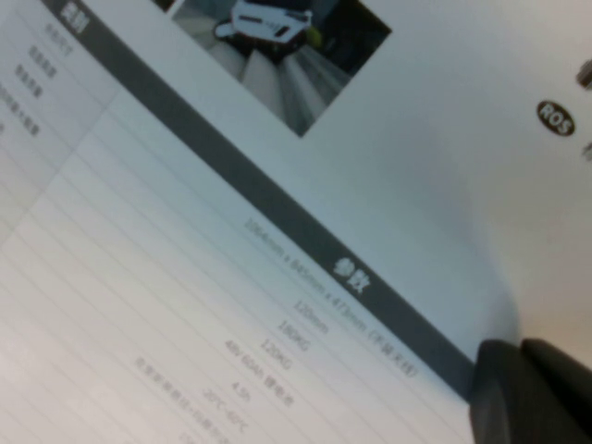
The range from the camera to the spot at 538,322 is 125 mm.
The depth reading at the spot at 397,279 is 129 mm.
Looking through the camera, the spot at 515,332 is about 126 mm away.
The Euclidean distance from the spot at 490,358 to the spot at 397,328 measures 25 mm.
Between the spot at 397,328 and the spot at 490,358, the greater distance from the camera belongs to the spot at 397,328.
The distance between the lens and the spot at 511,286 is 126 mm.
